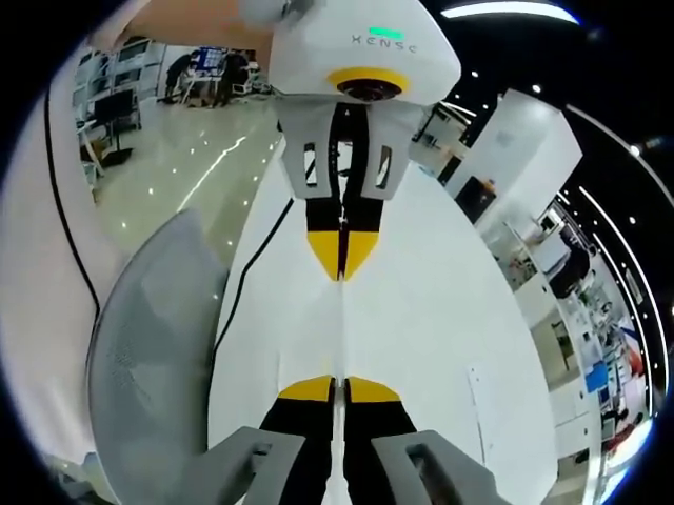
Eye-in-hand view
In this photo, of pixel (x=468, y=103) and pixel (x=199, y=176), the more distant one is pixel (x=468, y=103).
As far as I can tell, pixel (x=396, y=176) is 4.9 inches from the camera.
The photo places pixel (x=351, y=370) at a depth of 14.8 inches.
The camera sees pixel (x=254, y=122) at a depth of 138.7 inches.
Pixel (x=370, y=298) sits 19.8 inches from the camera.
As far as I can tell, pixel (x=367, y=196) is 5.1 inches from the camera.
